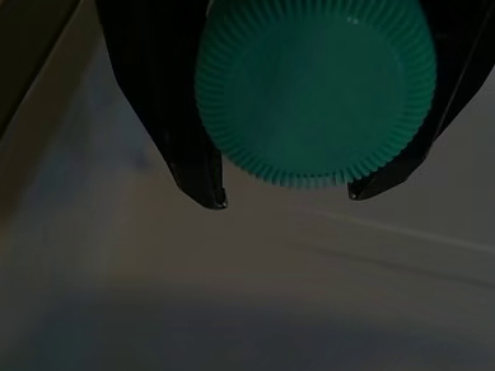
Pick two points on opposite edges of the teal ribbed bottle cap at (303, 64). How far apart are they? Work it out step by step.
Physical span ≈ 3.0 cm
Edges: (197, 64), (434, 64)
Apparent span = 434 - 197 = 237 px
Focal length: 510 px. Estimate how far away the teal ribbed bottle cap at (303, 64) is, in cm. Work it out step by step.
Distance from the camera = focal length × physical span / apparent span = 510 × 3.0 / 237 = 6.5 cm
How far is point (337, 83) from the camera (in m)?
0.063
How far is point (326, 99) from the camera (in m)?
0.065
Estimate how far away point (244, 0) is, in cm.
6.0
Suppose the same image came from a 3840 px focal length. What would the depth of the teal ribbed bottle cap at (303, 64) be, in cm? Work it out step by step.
Distance from the camera = focal length × physical span / apparent span = 3840 × 3.0 / 237 = 48.6 cm
